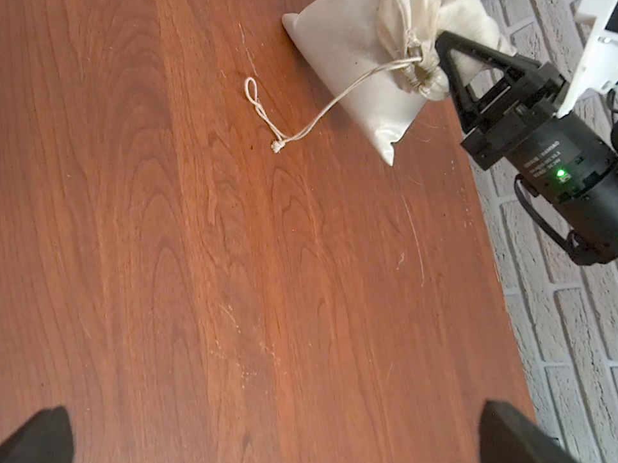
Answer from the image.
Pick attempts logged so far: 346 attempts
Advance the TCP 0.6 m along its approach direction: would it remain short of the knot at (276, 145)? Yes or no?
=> no
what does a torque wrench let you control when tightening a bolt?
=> The tightening torque applied
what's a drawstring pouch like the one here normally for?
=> Holding or carrying small items
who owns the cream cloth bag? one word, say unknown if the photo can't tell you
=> Unknown
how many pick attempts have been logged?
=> 346 attempts
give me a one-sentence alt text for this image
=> A black robot gripper at the neck of a cream drawstring bag on a reddish-brown wooden surface beside a whitish brick-patterned area.
